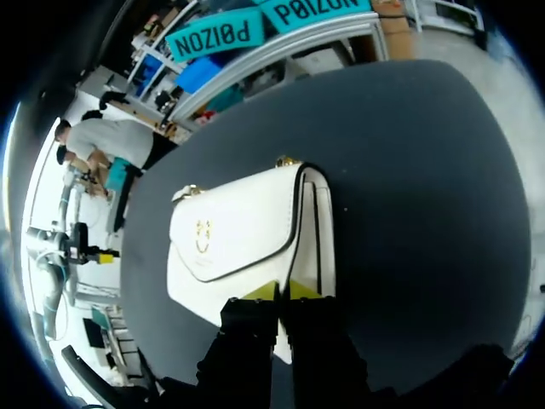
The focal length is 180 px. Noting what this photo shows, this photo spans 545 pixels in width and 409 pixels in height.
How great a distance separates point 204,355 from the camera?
7.82 inches

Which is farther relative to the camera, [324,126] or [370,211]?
[324,126]

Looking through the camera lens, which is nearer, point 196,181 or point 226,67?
point 196,181

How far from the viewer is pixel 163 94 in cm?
135.1

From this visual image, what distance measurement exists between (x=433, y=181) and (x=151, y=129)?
1597 mm

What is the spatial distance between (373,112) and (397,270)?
172 millimetres

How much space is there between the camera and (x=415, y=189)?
129 millimetres

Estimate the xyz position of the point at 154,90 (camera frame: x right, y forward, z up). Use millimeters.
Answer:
(-2297, 2093, 2196)

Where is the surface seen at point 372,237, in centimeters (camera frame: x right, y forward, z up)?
(7.9, 14.2, -2.2)

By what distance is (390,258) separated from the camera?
0.422 feet

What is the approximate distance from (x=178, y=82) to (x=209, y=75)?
0.148 m

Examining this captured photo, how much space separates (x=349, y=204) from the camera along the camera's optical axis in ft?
0.527

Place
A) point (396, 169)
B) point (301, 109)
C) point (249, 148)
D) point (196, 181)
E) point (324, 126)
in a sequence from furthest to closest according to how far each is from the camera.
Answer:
point (196, 181) → point (249, 148) → point (301, 109) → point (324, 126) → point (396, 169)

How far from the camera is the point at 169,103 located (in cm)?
151.0

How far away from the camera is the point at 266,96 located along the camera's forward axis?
0.280 meters

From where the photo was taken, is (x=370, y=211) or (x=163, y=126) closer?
(x=370, y=211)

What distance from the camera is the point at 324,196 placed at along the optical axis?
0.144 meters

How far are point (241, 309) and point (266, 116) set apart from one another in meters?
0.271

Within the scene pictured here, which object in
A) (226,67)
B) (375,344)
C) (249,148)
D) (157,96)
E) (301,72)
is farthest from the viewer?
(157,96)

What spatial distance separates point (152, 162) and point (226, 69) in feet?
3.346

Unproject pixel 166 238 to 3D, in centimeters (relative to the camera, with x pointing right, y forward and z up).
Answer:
(-24.6, 32.8, -5.5)

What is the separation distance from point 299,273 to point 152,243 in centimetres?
42.4

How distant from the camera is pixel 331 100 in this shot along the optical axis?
20.4 cm
